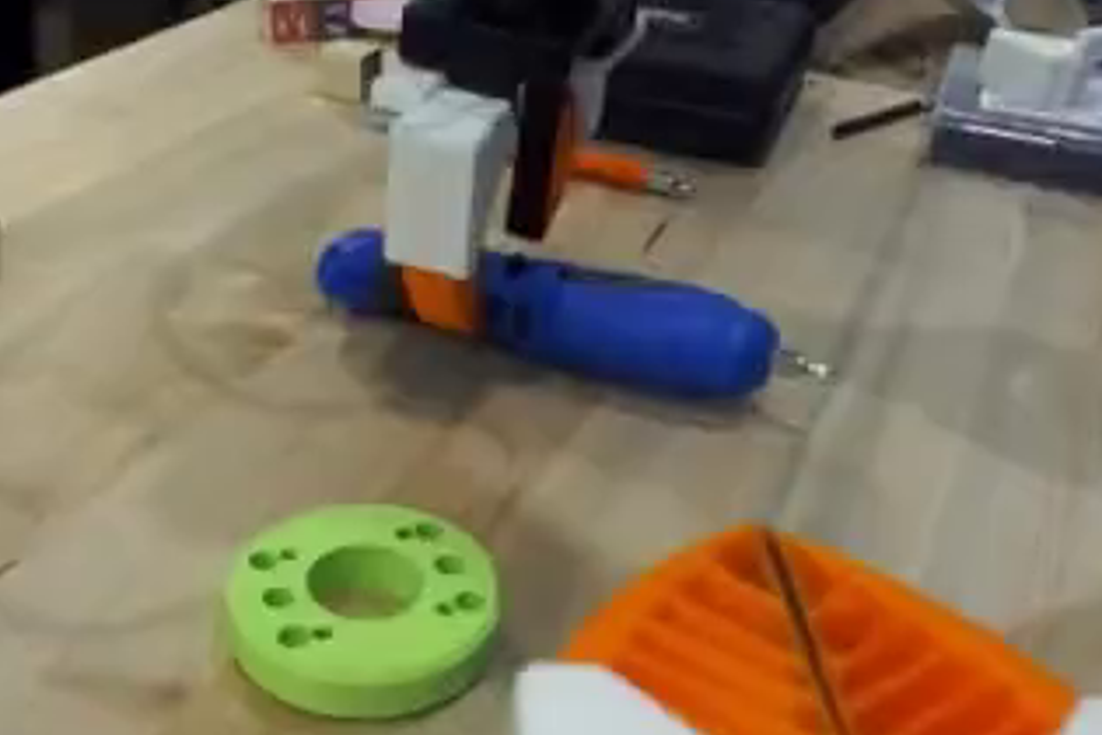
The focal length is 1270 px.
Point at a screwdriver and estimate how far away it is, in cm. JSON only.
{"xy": [648, 334], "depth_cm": 52.8}
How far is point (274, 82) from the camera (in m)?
0.85
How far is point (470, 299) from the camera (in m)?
0.54
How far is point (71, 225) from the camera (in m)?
0.65
